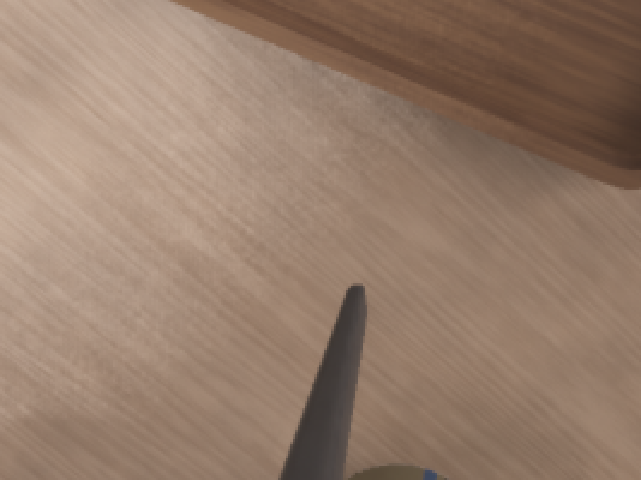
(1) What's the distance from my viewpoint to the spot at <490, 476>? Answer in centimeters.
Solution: 43.1cm
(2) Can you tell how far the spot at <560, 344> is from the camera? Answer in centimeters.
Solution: 39.7cm
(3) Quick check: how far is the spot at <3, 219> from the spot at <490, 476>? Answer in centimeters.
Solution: 23.4cm
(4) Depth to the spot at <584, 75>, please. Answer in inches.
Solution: 13.6in
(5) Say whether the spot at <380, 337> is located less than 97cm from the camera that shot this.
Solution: yes
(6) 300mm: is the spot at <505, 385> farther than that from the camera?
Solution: yes
